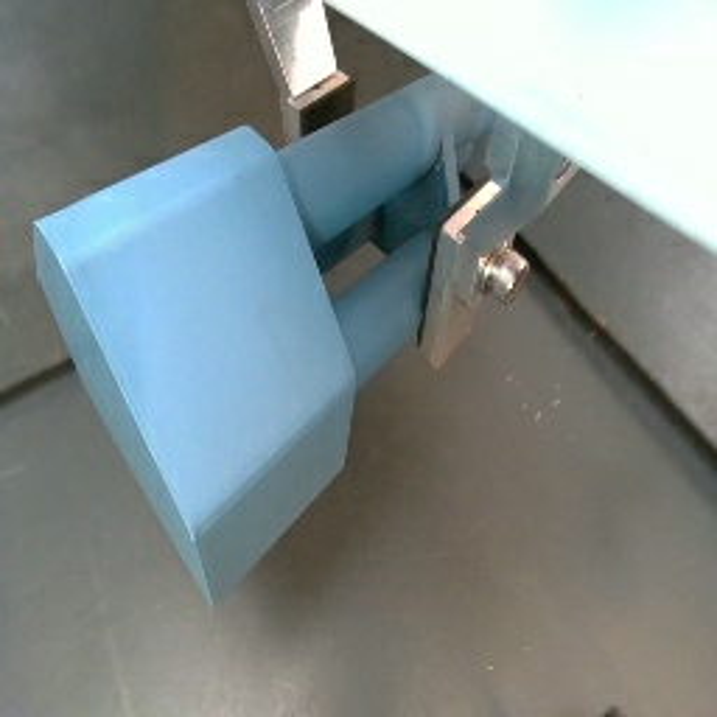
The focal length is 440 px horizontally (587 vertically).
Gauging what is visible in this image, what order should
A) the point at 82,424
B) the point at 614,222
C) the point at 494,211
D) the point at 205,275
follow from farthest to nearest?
1. the point at 614,222
2. the point at 82,424
3. the point at 494,211
4. the point at 205,275

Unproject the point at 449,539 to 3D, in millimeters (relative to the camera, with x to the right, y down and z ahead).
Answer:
(42, 56, 185)

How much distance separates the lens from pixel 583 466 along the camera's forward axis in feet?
0.666

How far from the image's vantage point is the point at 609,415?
216 mm

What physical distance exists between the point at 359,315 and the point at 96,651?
5.39 inches

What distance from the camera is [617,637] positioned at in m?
0.171

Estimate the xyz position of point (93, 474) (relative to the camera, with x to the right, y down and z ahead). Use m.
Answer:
(-0.112, 0.037, 0.190)

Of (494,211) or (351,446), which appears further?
(351,446)

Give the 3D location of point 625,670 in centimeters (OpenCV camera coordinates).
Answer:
(10.5, 8.9, 16.6)

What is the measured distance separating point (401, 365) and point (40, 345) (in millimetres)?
171

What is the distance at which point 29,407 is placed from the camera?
20.3 centimetres

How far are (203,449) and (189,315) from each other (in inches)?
0.78

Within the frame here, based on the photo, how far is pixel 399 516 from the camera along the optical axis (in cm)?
18.8

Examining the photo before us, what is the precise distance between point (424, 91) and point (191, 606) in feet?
0.532

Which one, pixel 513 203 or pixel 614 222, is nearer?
pixel 513 203

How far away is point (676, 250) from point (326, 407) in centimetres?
20.7

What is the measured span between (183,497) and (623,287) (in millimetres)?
230

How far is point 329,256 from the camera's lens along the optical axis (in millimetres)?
154

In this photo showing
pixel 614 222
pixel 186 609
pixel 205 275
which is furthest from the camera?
pixel 614 222

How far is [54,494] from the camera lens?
0.608 feet

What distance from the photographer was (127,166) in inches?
8.16

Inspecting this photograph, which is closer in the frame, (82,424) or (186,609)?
(186,609)

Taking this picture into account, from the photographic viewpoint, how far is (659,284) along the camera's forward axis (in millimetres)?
216
